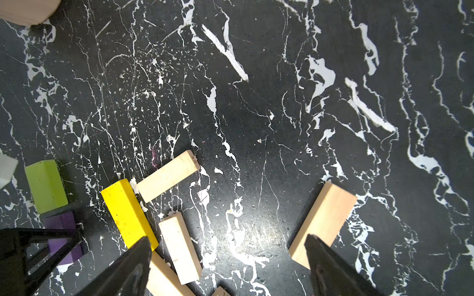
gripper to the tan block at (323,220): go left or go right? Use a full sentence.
The tan block at (323,220) is positioned to the gripper's right.
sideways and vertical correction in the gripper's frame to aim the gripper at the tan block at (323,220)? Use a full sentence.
In gripper coordinates, pointing the fingers straight at the tan block at (323,220) calls for a shift of 9.8 cm right and 5.4 cm down.
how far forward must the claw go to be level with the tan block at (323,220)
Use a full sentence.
The gripper's remaining advance to be level with the tan block at (323,220) is 6.5 cm.
